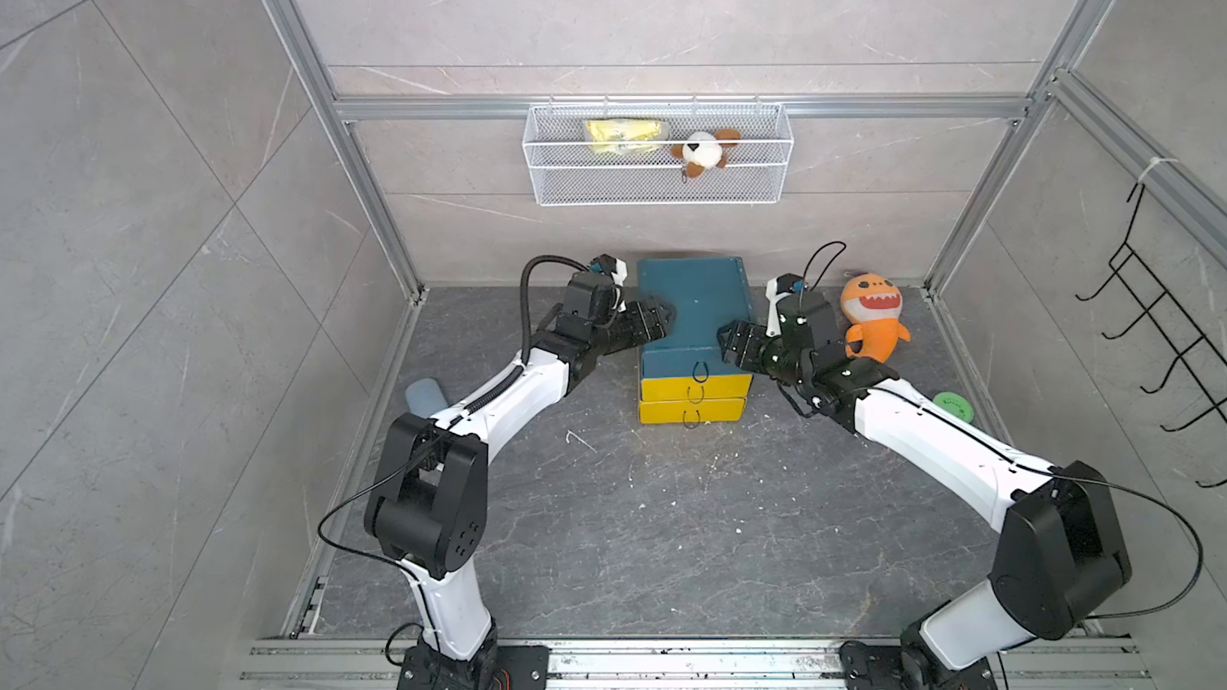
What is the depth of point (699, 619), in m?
0.80
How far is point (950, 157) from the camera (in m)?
1.03
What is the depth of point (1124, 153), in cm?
75.2
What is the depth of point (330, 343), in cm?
96.6
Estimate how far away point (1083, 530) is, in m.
0.48
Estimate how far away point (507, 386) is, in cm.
57.9
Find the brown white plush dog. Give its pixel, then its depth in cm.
(701, 152), 86.5 cm
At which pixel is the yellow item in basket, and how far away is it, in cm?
(605, 137), 85.5 cm
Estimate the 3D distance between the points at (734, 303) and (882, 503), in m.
0.42
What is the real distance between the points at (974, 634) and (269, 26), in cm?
120.9
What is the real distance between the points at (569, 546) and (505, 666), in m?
0.18
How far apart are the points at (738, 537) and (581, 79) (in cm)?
79.5
